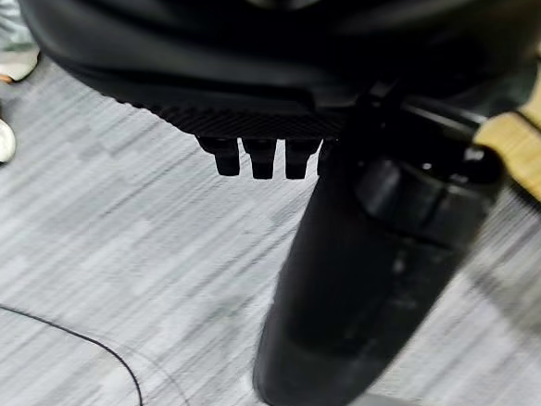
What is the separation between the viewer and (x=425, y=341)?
0.652 m

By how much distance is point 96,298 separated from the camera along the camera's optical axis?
2.294ft

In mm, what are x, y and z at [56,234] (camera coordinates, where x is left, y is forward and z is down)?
(553, 748, 84)

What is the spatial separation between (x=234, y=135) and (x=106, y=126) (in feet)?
2.984

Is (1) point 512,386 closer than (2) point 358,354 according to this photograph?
No

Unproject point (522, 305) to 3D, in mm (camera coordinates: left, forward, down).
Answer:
(-632, 668, 256)

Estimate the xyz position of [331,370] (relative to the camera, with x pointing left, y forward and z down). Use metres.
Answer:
(-0.016, 0.073, 0.045)

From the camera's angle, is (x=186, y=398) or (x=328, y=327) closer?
(x=328, y=327)

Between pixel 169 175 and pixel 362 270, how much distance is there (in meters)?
0.781

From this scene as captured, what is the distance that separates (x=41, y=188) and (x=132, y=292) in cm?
39.4

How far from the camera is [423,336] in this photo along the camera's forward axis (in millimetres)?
658

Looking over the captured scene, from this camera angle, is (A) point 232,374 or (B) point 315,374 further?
(A) point 232,374

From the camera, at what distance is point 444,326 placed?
0.661 meters

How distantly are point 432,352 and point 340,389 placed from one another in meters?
0.739

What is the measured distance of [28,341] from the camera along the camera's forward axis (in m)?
0.686

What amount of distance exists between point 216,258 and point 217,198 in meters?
0.156

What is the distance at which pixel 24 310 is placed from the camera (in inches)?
27.80

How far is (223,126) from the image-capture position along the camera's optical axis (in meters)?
0.073

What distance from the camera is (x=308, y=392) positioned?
0.080 m

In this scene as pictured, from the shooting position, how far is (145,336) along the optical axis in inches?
26.40

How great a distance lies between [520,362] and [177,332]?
82.2cm
